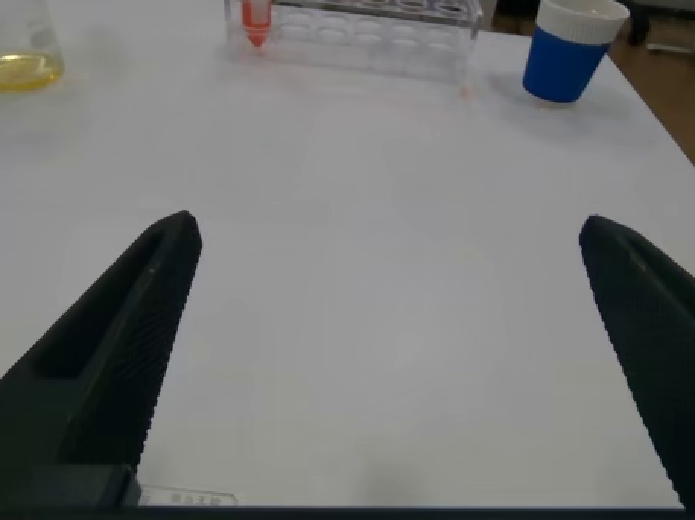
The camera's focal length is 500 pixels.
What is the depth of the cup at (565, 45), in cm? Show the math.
Real size ≈ 6.5 cm
Edges: (533, 39), (604, 54)
Size in pixels = √((604 - 533)² + (54 - 39)²) = 73 px
Distance from the camera = focal length · real size / size in pixels = 500 · 6.5 / 73 = 44.5 cm
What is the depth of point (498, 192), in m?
0.380
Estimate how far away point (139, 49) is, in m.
0.500
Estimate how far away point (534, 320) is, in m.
0.291
